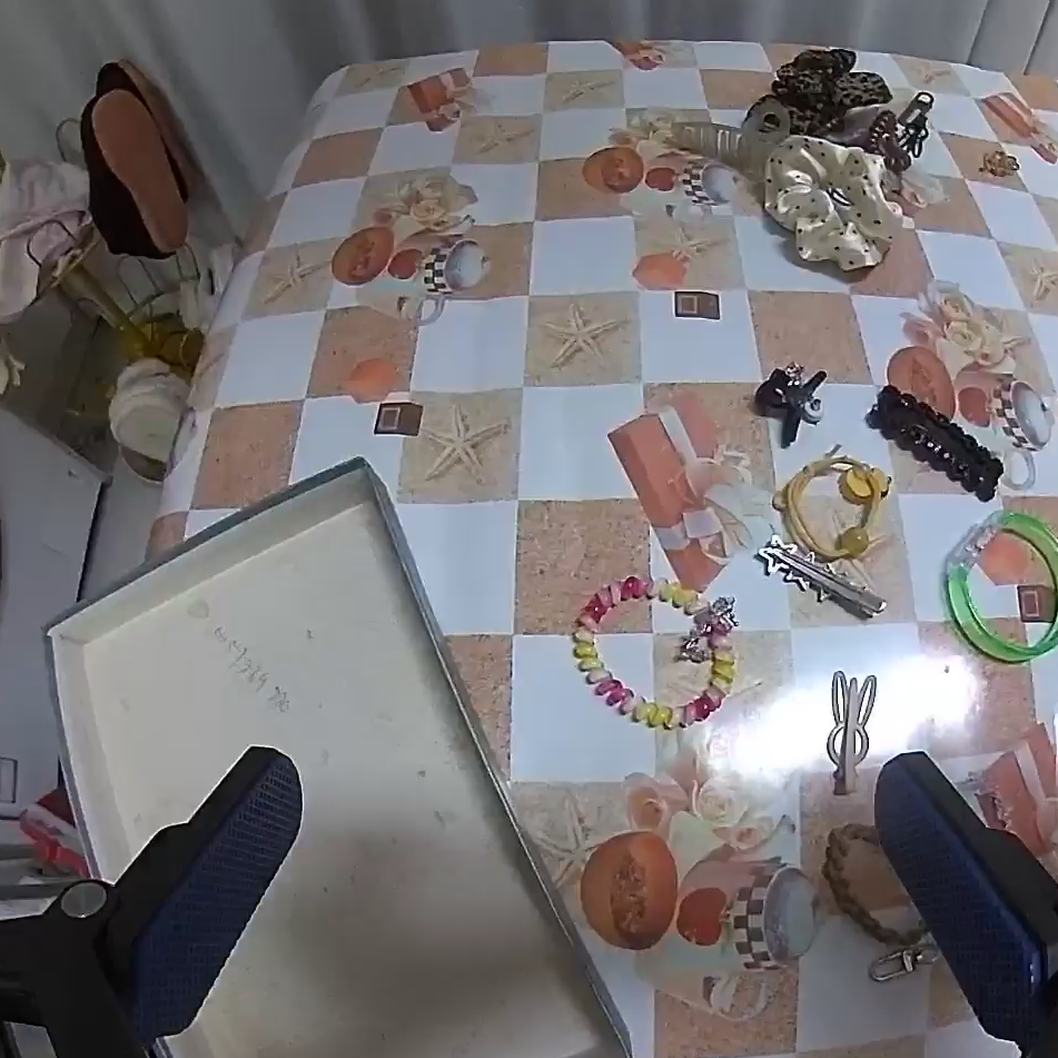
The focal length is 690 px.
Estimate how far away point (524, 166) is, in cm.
42.5
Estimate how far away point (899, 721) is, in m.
0.29
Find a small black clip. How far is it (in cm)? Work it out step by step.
Location: (783, 396)
Edges: (771, 372), (814, 423)
Apparent span = √((814 − 771)² + (423 − 372)²) = 67 px
True span ≈ 3.5 cm
Depth = focal length × true span / apparent span = 690 × 3.5 / 67 = 36.0 cm
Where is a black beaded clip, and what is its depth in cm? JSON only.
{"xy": [900, 416], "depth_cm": 33.3}
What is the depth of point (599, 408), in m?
0.35
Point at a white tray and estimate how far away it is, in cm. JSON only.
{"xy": [406, 984], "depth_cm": 25.6}
